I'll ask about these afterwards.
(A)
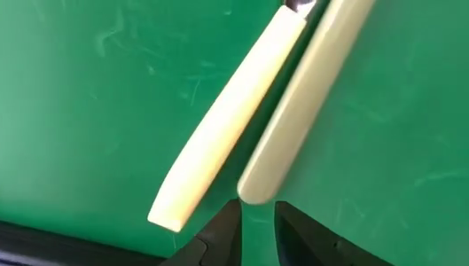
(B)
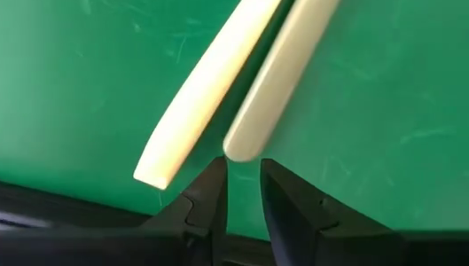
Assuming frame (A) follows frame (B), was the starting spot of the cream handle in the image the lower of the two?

no

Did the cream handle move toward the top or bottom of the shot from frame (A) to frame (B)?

top

